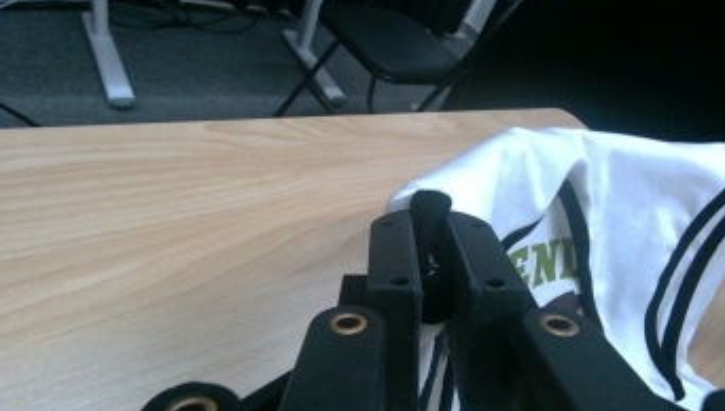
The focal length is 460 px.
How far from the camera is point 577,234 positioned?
22.8cm

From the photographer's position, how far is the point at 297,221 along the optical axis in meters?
0.299

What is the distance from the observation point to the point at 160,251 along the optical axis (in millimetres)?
250

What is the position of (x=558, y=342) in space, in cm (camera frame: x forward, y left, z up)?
(6.3, -2.8, -1.9)

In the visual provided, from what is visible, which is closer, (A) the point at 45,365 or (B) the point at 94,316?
(A) the point at 45,365

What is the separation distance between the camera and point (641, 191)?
0.233 metres

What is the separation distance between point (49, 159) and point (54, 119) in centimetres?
119.6

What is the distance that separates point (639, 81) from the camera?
2.877 ft

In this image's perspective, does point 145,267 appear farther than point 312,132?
No

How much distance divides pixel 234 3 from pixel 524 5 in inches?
53.39

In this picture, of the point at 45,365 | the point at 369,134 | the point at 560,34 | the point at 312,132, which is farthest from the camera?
the point at 560,34

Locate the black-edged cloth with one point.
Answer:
[571, 183]

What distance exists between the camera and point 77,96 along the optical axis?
1344 mm

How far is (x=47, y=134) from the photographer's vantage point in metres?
0.281

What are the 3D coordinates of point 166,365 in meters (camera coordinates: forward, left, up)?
(0.208, 0.088, -0.072)

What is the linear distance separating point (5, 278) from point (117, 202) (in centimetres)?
6.6

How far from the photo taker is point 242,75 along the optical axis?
67.29 inches

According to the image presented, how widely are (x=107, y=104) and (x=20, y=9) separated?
537 mm
